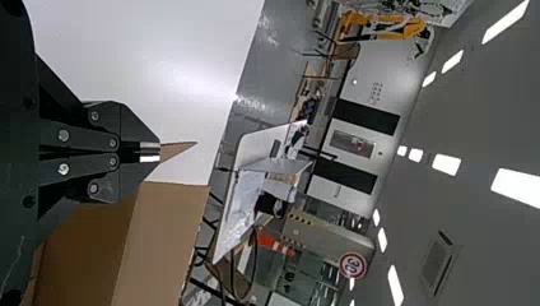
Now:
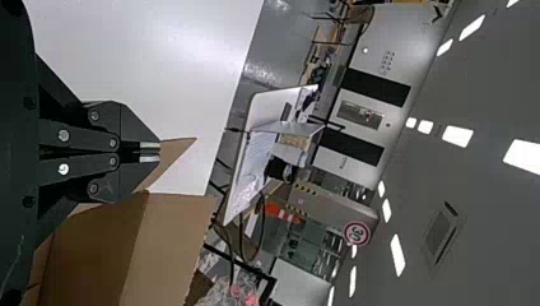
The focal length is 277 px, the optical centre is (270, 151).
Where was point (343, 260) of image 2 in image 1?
[341, 293]
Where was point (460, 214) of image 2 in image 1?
[455, 244]
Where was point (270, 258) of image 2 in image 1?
[265, 292]
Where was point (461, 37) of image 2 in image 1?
[443, 70]
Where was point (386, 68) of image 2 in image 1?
[375, 98]
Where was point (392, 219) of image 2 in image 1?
[388, 250]
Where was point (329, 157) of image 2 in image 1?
[323, 186]
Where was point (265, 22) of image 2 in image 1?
[256, 60]
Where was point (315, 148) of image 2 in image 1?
[308, 177]
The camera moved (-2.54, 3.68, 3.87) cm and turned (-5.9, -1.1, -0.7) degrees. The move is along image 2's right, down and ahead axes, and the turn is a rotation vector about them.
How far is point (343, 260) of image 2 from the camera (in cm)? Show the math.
Match in image 1: (341, 293)
Lens distortion: small
Without the rotation = (341, 293) rotated by (5.9, 1.1, 0.7) degrees = (342, 260)
Shift in x = 342 - 343 = -1 px, too small to triangulate
Estimated depth ≈ 999.3 cm
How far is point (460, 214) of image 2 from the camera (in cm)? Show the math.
Match in image 1: (455, 244)
Lens distortion: small
Without the rotation = (455, 244) rotated by (5.9, 1.1, 0.7) degrees = (456, 216)
Shift in x = 456 - 460 = -4 px, too small to triangulate
Estimated depth ≈ 349.4 cm
